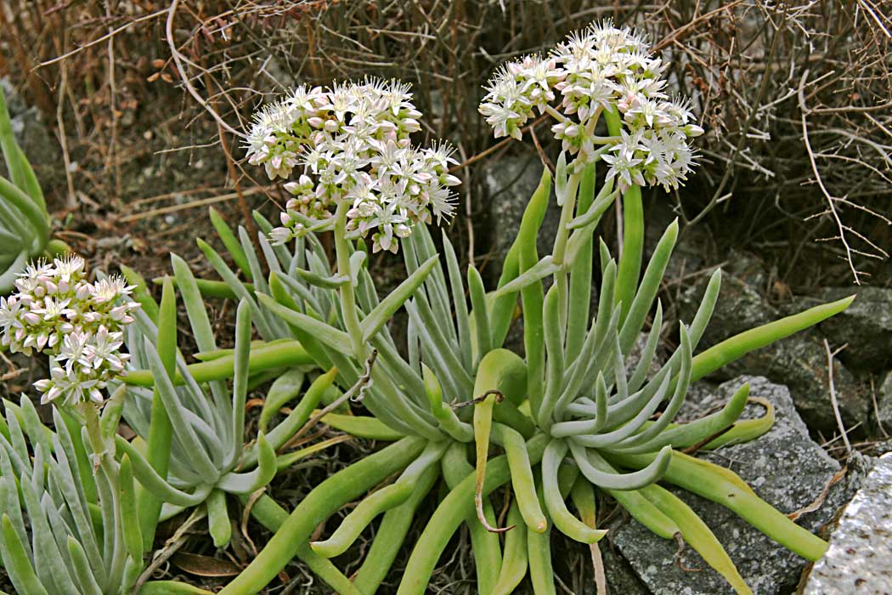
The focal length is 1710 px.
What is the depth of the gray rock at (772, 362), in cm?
86.1
